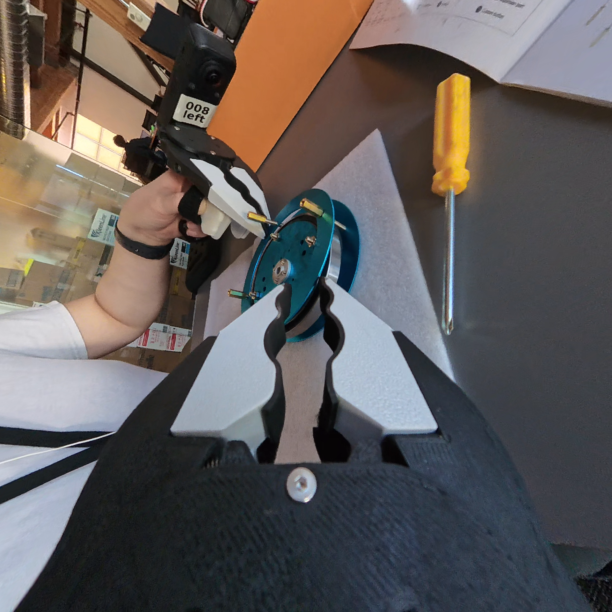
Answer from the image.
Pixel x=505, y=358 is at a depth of 10.3 centimeters.
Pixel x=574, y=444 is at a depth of 8.4 centimeters.
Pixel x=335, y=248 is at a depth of 16.2 centimeters.
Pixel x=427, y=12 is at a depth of 16.5 centimeters.
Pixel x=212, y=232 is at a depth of 26.6 centimeters.
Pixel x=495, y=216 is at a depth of 12.0 centimeters.
